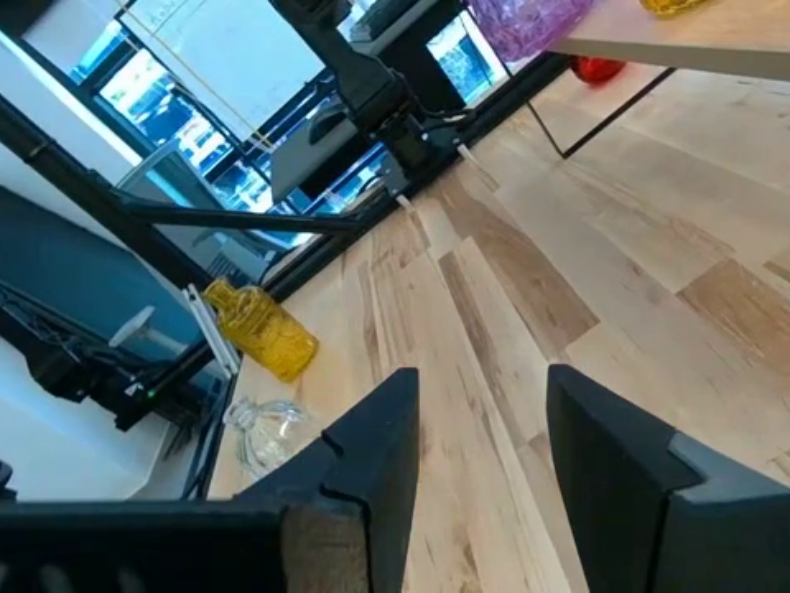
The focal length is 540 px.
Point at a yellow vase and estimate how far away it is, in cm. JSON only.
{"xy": [260, 328], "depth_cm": 56.8}
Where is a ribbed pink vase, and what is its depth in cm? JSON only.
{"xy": [524, 25], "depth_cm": 33.9}
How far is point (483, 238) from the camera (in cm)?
53.6
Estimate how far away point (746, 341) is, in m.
0.27
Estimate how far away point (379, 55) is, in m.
1.05
